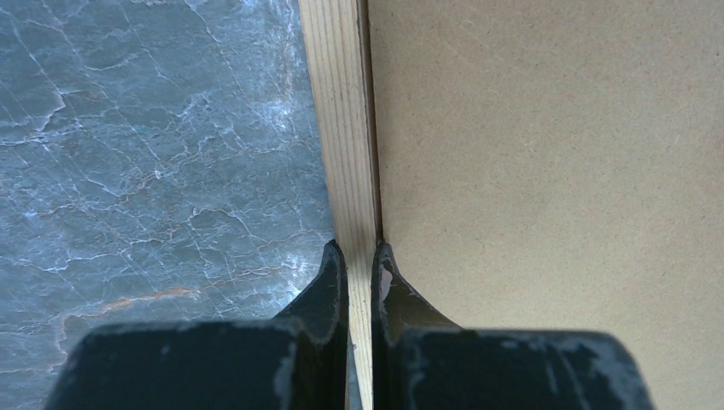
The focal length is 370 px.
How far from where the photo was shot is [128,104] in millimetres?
127

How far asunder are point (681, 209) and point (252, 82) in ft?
0.57

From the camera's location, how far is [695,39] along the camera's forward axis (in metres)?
0.11

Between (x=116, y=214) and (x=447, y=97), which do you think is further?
(x=116, y=214)

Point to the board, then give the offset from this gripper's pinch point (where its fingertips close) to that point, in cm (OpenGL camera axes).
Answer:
(546, 172), offset (7.0, 3.1, 1.0)

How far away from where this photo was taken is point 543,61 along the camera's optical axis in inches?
4.64

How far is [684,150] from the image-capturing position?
0.441ft

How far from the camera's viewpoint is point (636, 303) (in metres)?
0.18

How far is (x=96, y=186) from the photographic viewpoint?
14.5cm

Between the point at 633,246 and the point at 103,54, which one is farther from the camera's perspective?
the point at 633,246

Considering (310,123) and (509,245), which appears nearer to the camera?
(310,123)

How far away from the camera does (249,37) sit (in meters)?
0.12

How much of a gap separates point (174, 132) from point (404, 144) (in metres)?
0.08

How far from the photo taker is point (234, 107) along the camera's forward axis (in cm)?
12.8

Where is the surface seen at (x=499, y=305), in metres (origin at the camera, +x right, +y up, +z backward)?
(0.065, -0.048, -0.180)

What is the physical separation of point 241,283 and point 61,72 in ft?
0.35

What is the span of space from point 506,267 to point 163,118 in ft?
0.50

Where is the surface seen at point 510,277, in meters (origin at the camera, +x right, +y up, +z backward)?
(0.065, -0.032, -0.168)
